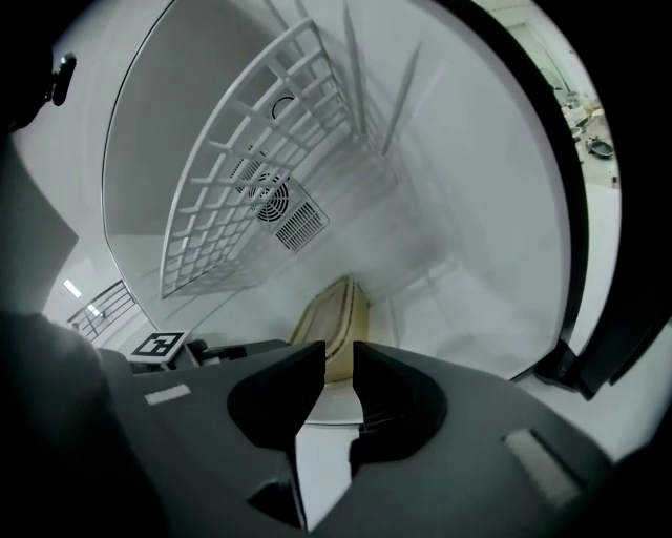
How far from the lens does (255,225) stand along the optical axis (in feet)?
0.901

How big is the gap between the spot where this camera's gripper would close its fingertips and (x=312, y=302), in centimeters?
21.5

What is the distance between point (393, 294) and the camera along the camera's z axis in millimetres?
239

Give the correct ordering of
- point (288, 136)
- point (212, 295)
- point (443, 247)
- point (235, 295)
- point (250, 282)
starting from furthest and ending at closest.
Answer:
point (250, 282), point (235, 295), point (212, 295), point (443, 247), point (288, 136)

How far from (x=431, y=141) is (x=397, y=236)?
0.167 m

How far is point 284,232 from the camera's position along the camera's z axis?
27.4 cm

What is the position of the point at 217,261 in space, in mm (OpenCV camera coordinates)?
(-233, -11, 265)

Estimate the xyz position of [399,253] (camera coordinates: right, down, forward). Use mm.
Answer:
(99, -21, 248)

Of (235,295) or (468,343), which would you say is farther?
(235,295)

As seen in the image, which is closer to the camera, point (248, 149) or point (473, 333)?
point (473, 333)

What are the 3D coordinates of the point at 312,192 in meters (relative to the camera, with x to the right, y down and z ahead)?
(-0.041, -0.117, 0.237)

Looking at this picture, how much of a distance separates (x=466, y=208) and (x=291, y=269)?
0.930 feet

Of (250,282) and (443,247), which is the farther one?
(250,282)

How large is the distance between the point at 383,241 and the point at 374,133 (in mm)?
151

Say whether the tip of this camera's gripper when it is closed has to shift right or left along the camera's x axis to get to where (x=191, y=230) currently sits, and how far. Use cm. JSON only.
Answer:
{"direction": "left", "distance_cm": 15.1}

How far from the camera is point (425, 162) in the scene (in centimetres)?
10.6

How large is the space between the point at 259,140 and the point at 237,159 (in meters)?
0.184

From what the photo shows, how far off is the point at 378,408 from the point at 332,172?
268 mm

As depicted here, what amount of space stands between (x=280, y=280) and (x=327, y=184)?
205mm

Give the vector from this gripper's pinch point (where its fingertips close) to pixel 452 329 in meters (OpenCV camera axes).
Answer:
(0.115, 0.007, 0.021)

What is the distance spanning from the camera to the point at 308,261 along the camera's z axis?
28.9 centimetres

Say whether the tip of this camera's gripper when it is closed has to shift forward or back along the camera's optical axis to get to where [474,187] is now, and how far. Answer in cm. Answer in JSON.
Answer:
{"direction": "back", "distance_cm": 3.4}

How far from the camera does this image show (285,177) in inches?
8.01

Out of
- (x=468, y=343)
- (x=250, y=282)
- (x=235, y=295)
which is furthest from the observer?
(x=250, y=282)

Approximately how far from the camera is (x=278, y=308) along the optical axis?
347 millimetres

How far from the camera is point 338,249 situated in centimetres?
26.8

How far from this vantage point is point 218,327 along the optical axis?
226 millimetres
